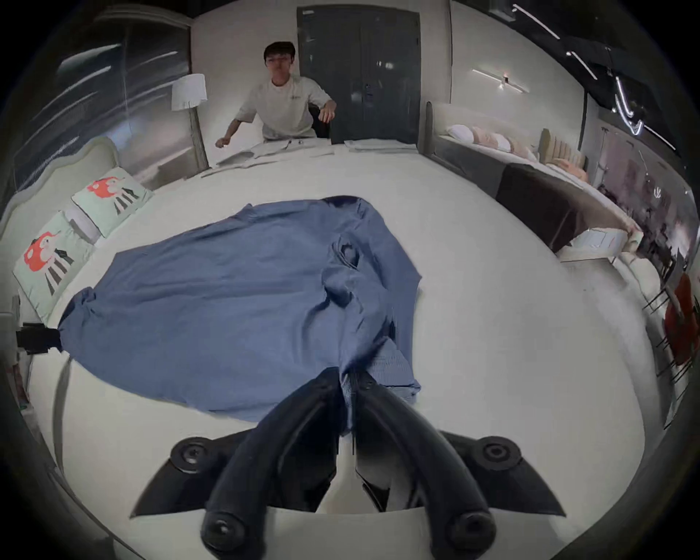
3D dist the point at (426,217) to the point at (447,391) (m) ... 0.272
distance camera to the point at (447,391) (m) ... 0.136
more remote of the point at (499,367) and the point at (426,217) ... point at (426,217)
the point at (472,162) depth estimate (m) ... 1.460
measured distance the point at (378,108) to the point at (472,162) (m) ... 1.336
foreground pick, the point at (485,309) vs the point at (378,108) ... point at (485,309)
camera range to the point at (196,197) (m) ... 0.521
